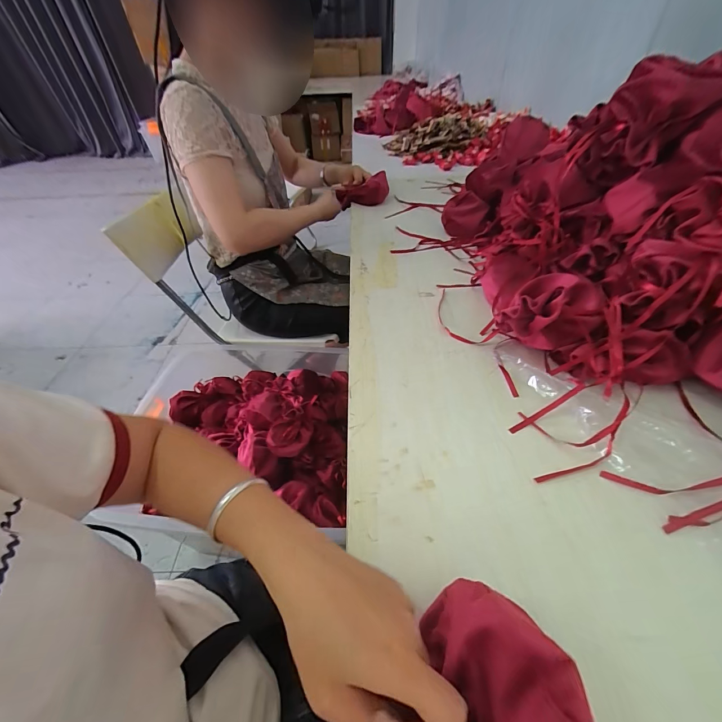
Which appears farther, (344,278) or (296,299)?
(344,278)

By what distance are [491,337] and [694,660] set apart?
1.104ft

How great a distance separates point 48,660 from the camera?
0.533 feet

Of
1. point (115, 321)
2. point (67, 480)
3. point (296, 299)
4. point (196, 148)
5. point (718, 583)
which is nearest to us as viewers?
point (67, 480)

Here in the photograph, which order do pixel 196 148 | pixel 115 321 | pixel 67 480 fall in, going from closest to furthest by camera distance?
pixel 67 480 → pixel 196 148 → pixel 115 321

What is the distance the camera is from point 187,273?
5.726 feet

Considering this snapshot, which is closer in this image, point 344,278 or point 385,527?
point 385,527

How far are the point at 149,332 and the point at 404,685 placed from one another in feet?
6.248

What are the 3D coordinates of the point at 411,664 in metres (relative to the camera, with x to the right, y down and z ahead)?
(0.027, 0.163, 0.175)

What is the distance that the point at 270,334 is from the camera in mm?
966

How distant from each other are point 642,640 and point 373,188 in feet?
2.889

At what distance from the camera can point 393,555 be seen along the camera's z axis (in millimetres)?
279

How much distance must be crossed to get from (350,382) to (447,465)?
0.156 meters

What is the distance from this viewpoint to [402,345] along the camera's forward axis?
46.9 centimetres

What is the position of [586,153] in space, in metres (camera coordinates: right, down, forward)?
(0.284, -0.261, 0.409)

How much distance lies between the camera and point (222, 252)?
83.0 cm

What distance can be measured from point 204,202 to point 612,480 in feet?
2.616

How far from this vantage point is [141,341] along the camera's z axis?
162.5 centimetres

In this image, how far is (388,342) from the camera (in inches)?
18.68

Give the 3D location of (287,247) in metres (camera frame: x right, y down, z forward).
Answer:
(-0.204, -0.316, 0.904)

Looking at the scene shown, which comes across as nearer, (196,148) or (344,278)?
(196,148)

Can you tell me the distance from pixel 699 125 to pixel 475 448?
0.435 m

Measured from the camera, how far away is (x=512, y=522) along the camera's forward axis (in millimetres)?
294
